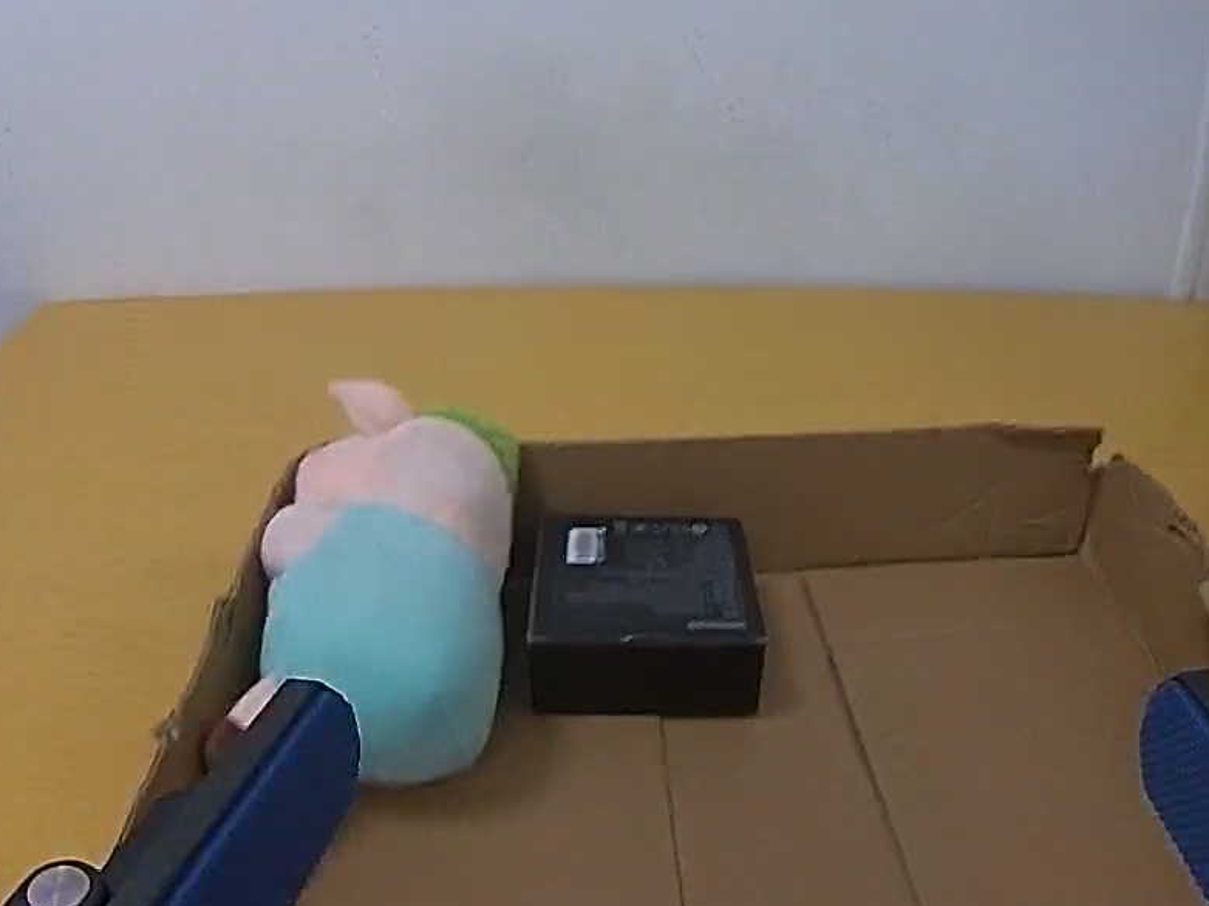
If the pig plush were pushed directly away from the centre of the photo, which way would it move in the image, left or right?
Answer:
left
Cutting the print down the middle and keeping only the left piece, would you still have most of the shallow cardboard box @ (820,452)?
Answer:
no
